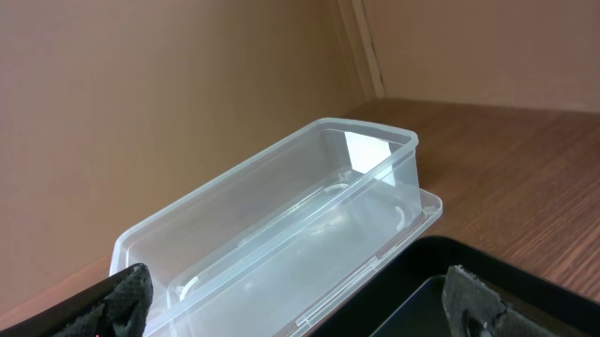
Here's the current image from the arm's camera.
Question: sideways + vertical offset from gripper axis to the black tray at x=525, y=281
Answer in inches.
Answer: Shift 6.6 inches to the right and 3.8 inches down.

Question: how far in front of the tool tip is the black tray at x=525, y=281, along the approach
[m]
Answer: 0.097 metres from the fingertips.

